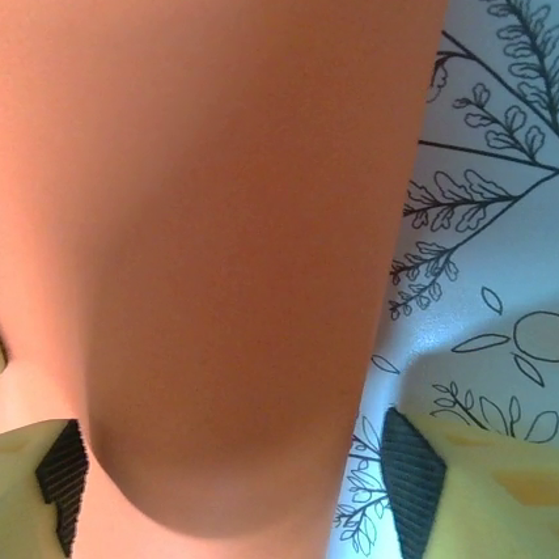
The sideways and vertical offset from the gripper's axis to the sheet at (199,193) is 0.006 m to the left and 0.044 m up.
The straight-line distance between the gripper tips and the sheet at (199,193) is 0.045 m.
